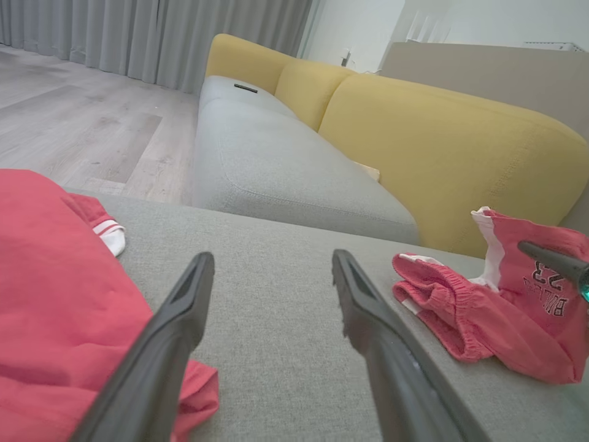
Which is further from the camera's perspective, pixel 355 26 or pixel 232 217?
pixel 355 26

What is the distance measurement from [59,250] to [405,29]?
6.705 feet

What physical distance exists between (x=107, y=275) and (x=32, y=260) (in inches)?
1.84

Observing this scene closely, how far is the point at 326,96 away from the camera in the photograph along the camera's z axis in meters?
1.665

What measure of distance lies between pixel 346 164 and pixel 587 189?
62.8cm

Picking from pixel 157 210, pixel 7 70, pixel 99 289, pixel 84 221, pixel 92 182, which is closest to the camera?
pixel 99 289

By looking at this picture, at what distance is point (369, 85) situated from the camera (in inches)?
53.13

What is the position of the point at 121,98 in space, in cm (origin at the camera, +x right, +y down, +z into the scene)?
(-131.7, -93.5, 220.2)

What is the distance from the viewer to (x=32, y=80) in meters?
1.912

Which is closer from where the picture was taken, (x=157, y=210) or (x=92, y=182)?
(x=157, y=210)

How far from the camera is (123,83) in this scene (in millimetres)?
2718

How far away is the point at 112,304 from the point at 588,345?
1.400 ft

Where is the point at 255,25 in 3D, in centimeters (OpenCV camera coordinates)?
(-41.4, -206.4, 319.4)

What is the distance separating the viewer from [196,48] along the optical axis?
10.301 feet

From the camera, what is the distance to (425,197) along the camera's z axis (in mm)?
883

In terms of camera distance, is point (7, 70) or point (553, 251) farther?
point (7, 70)

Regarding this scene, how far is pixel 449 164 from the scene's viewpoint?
83.4 cm

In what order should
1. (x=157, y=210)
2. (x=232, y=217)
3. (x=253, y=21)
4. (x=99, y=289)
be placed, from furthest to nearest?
(x=253, y=21) > (x=232, y=217) > (x=157, y=210) > (x=99, y=289)

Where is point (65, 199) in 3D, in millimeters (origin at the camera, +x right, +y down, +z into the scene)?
(-191, -18, 235)

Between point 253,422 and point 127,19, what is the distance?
3.740 m

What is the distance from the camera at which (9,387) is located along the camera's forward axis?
125 mm

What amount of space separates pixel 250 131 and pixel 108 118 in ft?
4.187

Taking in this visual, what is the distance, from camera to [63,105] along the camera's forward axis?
1.667 metres
